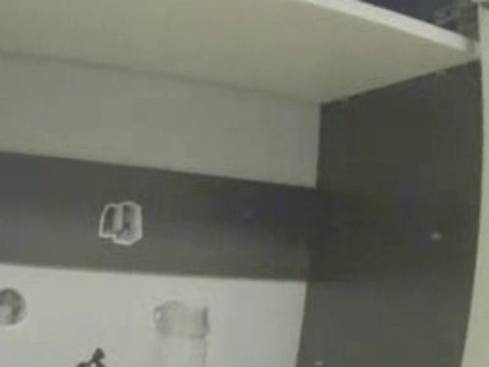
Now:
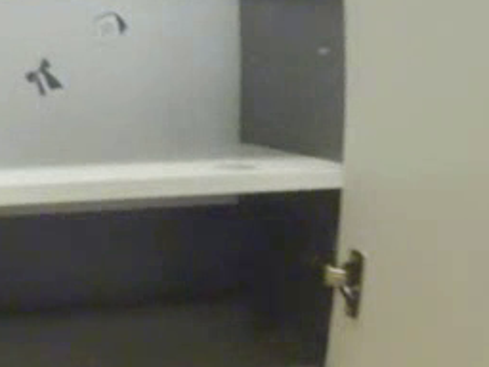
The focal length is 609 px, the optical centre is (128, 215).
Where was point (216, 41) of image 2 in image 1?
[278, 337]
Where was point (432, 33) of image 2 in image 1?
out of view
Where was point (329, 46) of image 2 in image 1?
out of view
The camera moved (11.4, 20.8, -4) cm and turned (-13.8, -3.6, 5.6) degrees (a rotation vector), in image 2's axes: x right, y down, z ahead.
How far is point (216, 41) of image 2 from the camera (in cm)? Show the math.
In image 1: (278, 337)
Lens distortion: too large to triangulate
Depth ≈ 71.3 cm
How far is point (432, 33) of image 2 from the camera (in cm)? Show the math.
In image 1: out of view, so can't triangulate
Depth ≈ 35.7 cm
